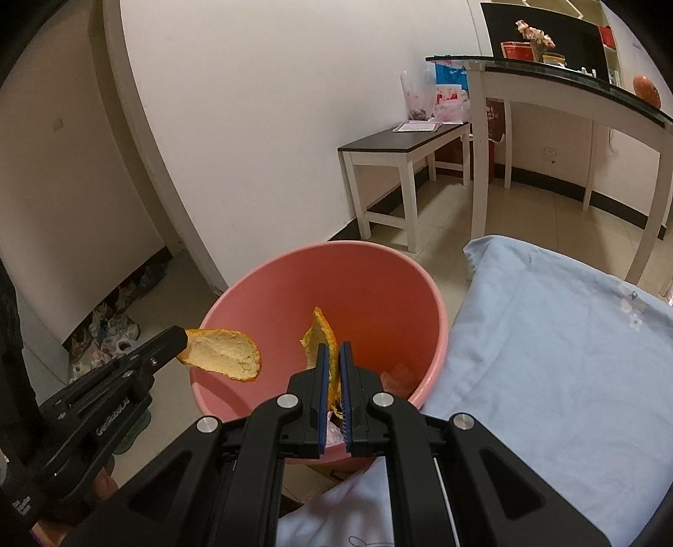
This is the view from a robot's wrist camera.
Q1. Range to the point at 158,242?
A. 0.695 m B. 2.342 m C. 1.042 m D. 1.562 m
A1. D

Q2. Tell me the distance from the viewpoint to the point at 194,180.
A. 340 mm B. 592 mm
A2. B

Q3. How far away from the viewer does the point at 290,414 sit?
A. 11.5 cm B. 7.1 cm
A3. B

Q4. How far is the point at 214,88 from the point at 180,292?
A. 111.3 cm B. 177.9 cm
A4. A

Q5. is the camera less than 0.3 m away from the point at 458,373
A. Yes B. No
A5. A

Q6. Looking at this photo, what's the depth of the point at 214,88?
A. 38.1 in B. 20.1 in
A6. B

